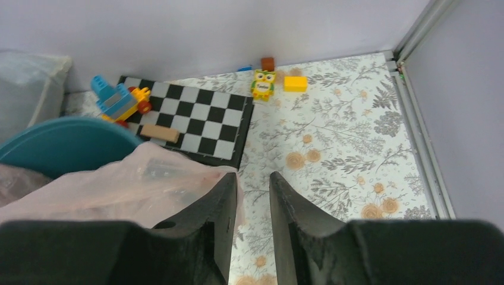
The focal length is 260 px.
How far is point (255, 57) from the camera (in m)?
0.589
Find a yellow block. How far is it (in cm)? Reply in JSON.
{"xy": [295, 84], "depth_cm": 56.8}
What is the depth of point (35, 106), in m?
0.463
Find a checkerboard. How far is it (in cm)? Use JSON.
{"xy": [196, 124], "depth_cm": 54.1}
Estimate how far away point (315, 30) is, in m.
0.526
